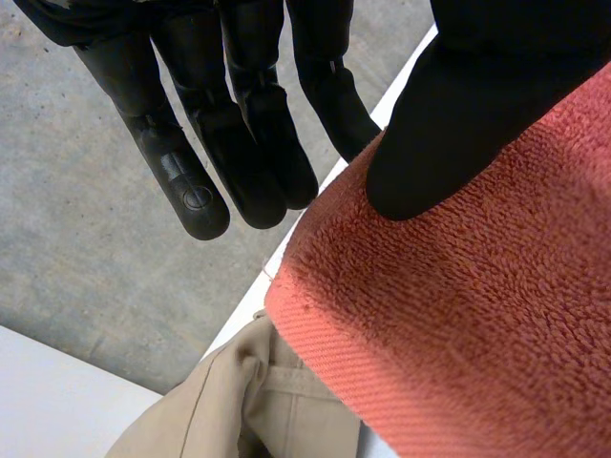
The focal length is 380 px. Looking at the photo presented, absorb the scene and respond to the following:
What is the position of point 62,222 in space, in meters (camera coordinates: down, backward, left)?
(-0.012, -0.480, 0.315)

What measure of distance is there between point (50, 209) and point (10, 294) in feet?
0.40

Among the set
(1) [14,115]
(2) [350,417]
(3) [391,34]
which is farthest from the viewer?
(3) [391,34]

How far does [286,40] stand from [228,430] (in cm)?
49.1

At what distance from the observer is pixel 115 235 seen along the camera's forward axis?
50.0 centimetres

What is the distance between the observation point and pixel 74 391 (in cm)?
45.9

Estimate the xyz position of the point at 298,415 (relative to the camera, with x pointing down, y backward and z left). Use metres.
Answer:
(0.093, -0.189, 0.004)

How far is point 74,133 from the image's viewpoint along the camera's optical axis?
1.522 ft

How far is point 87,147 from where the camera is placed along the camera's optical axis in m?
0.47

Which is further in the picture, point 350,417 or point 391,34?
point 391,34

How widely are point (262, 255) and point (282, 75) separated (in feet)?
0.84

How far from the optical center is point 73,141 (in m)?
0.47

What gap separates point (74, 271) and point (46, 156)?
0.498 ft

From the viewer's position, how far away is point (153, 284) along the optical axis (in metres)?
0.53

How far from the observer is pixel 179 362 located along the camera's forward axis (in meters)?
0.56

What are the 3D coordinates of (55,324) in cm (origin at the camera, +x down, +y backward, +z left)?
(12.5, -50.1, 33.8)

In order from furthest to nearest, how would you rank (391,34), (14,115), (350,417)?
(391,34) → (14,115) → (350,417)

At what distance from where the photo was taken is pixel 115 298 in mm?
516

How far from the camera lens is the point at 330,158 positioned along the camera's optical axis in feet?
1.84

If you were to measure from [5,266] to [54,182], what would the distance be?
4.92 inches

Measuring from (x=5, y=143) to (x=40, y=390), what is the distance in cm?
29.7

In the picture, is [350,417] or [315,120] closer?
[350,417]
